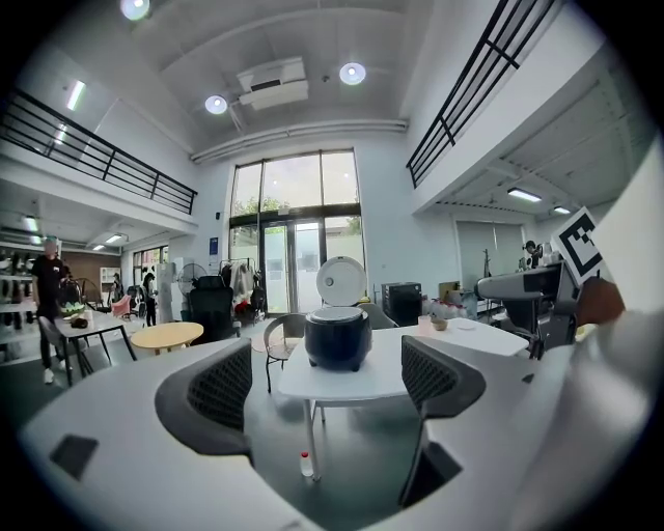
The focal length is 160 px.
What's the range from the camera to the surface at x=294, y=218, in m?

3.90 m.

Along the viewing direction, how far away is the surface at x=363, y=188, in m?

3.67 m.

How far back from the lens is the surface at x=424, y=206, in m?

3.02 m.

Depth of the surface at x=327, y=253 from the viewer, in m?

3.87 m.

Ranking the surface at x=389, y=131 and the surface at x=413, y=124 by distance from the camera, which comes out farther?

The surface at x=389, y=131.

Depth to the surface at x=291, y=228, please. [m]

3.93 m.

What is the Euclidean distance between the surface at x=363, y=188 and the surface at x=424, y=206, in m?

1.52 m.

